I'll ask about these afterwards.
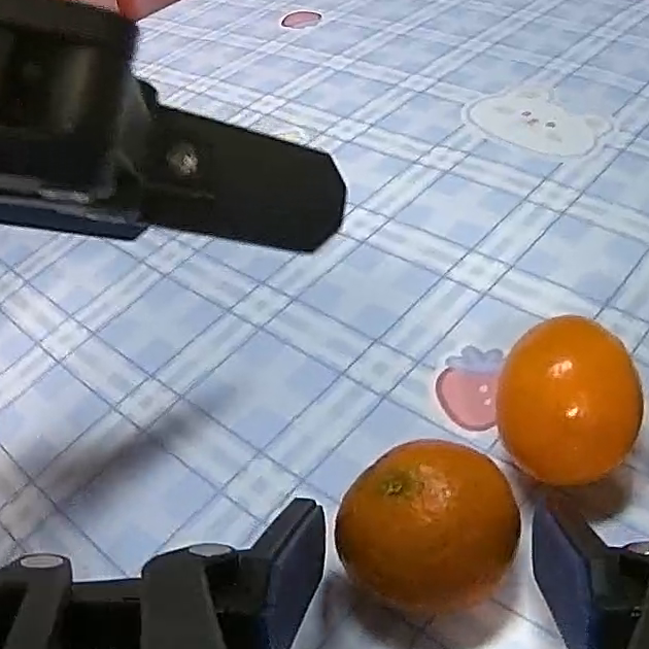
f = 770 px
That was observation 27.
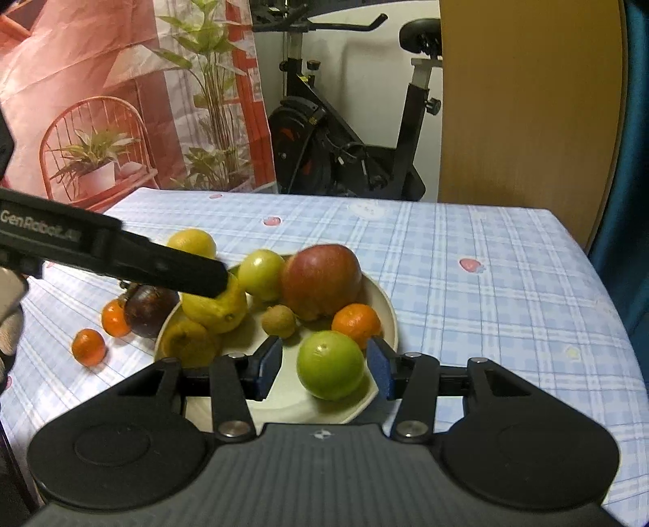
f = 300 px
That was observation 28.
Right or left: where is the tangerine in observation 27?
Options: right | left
right
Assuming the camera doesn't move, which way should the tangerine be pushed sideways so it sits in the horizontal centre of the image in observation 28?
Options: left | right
right
